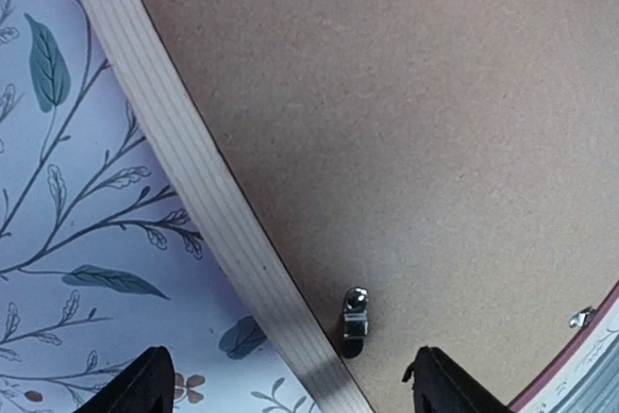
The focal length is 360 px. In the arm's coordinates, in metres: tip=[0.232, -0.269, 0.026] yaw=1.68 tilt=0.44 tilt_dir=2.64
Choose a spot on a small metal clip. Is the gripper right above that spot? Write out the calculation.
Small metal clip: at (355, 301)
Where the gripper would land: (289, 361)
Offset right in the image ≈ 0.024 m
Offset up in the image ≈ 0.014 m
Image right, in the arm's axes = (cos(yaw), sin(yaw)) = (cos(1.68), sin(1.68)) = (-0.109, 0.994)
Image up, in the arm's axes = (-sin(yaw), cos(yaw)) = (-0.994, -0.109)
Move = offset right × image right + offset up × image up = 0.024 × (-0.109, 0.994) + 0.014 × (-0.994, -0.109) = (-0.017, 0.022) m
Target = tip + move = (0.232, -0.269) + (-0.017, 0.022) = (0.215, -0.247) m
Length of the move = √((-0.017)² + 0.022²) = 0.028 m
Lined up (within 0.02 m)? 0.028 ≥ 0.02, so no
